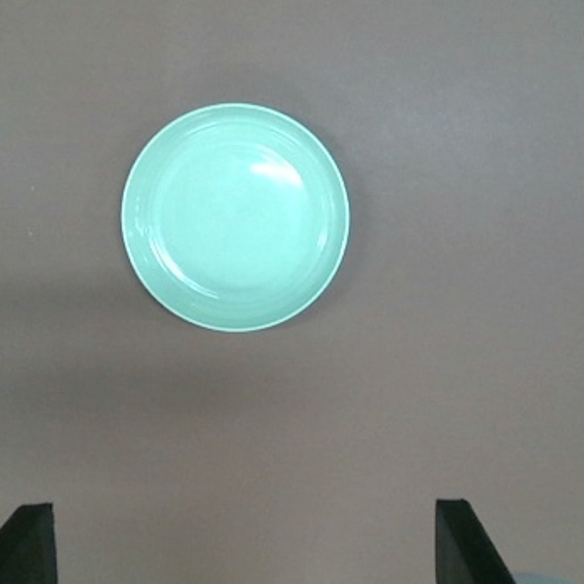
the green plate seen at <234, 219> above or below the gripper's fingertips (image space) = above
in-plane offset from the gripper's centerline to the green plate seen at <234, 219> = left 0.033 m, up 0.063 m
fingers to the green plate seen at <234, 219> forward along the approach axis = 0.431 m
